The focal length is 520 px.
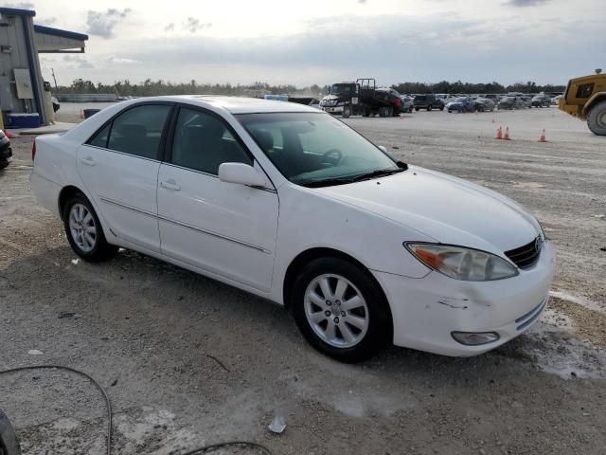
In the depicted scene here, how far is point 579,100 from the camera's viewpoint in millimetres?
19984

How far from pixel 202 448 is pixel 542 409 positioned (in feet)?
6.11

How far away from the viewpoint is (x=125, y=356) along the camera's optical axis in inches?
133

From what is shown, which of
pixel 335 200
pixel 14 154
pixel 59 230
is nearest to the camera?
pixel 335 200

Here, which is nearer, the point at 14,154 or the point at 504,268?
the point at 504,268

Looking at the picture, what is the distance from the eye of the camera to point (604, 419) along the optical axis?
281cm

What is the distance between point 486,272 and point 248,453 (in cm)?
160

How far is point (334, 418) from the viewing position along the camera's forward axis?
2805mm

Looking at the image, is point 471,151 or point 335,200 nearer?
point 335,200

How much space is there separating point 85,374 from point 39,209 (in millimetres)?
4658

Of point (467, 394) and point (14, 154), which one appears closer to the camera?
point (467, 394)

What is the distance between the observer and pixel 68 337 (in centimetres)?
362

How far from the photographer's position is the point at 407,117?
3675 cm

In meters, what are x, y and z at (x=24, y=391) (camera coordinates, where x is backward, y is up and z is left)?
(-3.00, -0.95, 1.62)

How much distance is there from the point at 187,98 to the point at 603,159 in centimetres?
1159

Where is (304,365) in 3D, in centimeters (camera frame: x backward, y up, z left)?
(-331, -88, -1)

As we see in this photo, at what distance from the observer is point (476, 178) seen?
9.80m

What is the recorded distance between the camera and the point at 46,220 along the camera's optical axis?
258 inches

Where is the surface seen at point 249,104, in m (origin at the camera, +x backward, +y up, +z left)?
(-4.24, 1.00, 0.44)

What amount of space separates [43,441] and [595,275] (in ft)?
15.2

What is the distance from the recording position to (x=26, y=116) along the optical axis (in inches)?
742

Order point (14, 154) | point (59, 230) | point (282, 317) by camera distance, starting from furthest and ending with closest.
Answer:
point (14, 154) > point (59, 230) > point (282, 317)

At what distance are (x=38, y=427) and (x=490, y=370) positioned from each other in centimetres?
264
